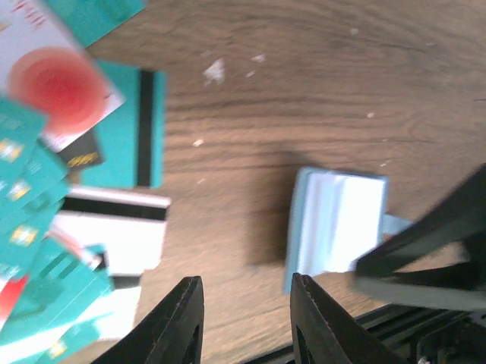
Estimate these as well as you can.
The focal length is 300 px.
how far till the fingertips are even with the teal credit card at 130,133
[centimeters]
Something like 13.4 cm.

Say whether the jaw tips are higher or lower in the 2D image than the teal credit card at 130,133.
The jaw tips are lower in the 2D image.

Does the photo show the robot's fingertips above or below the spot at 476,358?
The robot's fingertips appear above the spot at 476,358 in the photo.

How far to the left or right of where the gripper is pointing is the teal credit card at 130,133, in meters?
About 0.082 m to the left, I think.

